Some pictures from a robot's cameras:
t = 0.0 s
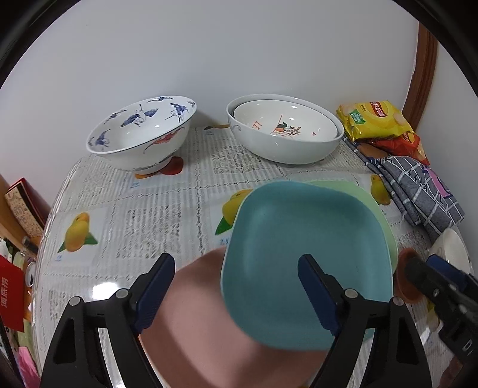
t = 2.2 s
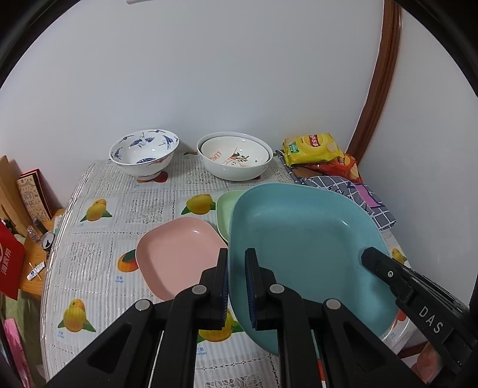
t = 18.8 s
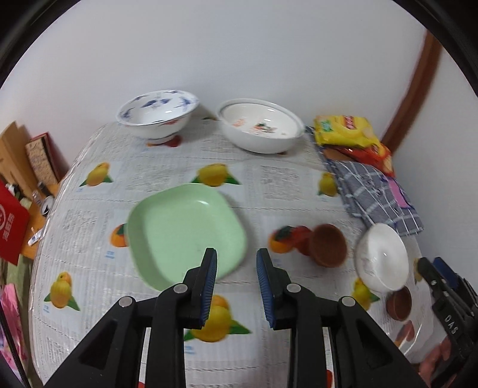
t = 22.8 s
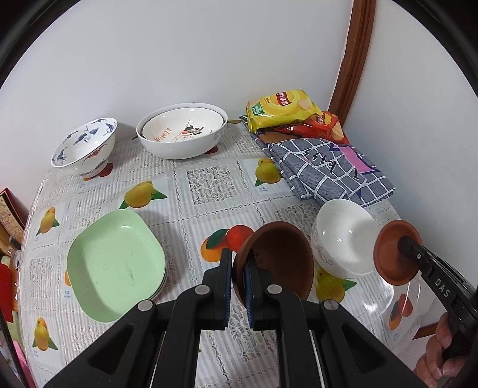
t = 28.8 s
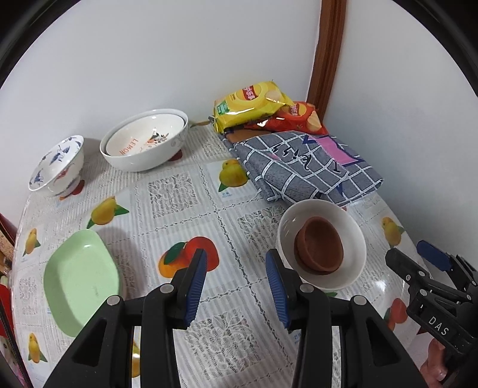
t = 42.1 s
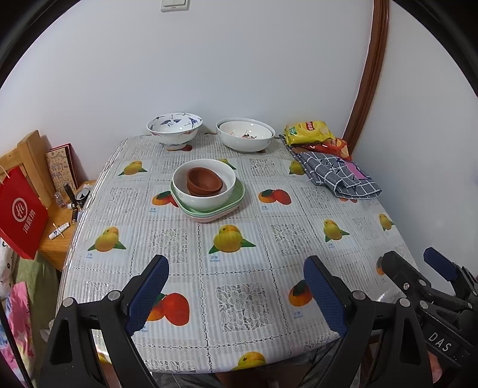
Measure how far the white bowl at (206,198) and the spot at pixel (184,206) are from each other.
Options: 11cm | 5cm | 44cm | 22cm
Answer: 5cm
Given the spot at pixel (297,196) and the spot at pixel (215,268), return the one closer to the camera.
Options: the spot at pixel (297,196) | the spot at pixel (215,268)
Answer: the spot at pixel (215,268)
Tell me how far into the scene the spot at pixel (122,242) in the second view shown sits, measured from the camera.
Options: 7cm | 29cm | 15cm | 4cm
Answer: 29cm
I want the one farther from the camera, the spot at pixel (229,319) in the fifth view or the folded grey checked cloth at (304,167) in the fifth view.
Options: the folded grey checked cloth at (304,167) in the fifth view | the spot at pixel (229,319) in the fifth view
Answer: the folded grey checked cloth at (304,167) in the fifth view
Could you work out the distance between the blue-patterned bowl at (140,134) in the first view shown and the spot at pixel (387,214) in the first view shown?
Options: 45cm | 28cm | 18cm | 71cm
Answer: 45cm
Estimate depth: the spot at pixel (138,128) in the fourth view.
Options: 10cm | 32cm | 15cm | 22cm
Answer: 32cm
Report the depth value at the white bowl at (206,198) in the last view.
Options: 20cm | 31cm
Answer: 31cm
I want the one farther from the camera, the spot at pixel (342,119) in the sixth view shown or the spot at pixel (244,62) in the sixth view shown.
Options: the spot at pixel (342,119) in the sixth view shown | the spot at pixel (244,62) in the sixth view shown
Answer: the spot at pixel (342,119) in the sixth view shown
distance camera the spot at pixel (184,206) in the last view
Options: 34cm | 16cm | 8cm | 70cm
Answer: 34cm
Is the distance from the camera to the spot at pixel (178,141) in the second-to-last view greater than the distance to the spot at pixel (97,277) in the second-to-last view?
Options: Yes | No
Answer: Yes
